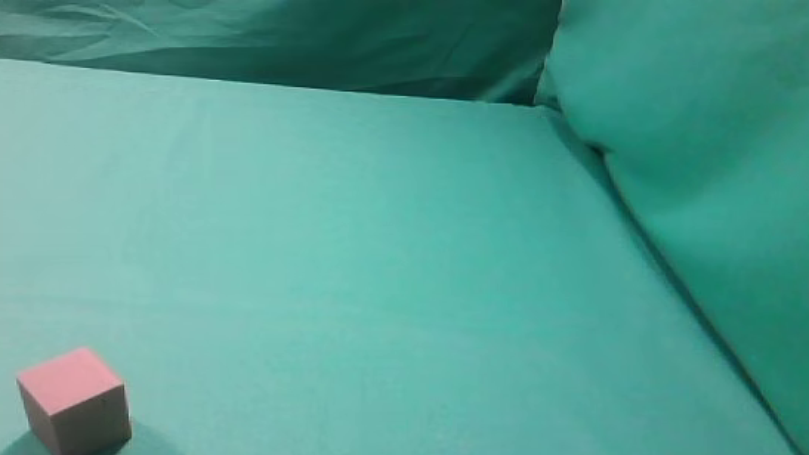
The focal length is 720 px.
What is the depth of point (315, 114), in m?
0.551
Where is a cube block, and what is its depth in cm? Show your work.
Position in the image: (74, 398)
Opposite edges: (57, 358), (96, 451)
Apparent size = sqrt((96 - 57)^2 + (451 - 358)^2) = 101 px
Real size: about 3.9 cm
Depth = focal length * real size / apparent size = 720 * 3.9 / 101 = 27.8 cm
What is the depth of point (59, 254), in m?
0.392
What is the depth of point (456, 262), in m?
0.413
